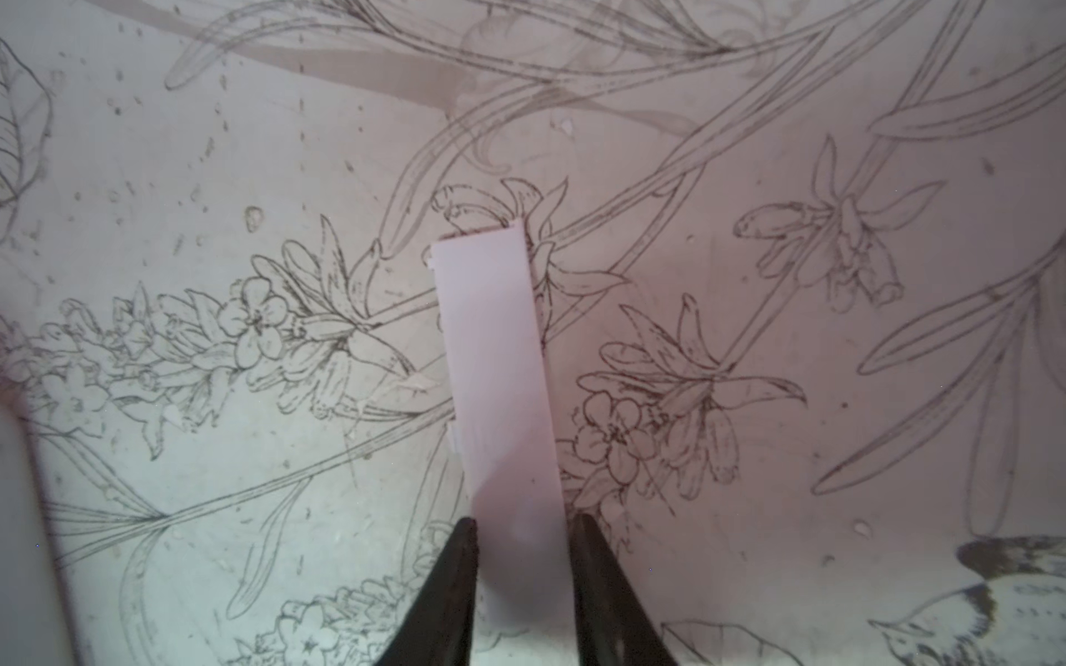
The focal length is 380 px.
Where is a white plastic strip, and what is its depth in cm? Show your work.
Location: (505, 440)
Endpoints: (475, 234), (530, 622)
Size in the image = √((530 - 475)² + (622 - 234)²) = 392 px
True size ≈ 9.7 cm
Distance = focal length · true size / size in the image = 380 · 9.7 / 392 = 9.4 cm
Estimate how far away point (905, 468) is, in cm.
9.0
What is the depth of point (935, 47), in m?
0.09
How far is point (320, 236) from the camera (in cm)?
10.2
